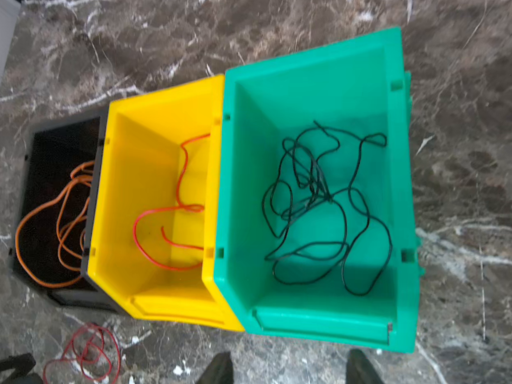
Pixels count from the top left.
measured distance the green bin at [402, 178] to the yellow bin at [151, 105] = 20.8 centimeters
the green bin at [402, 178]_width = 11.9 centimeters
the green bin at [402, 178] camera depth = 14.7 centimeters
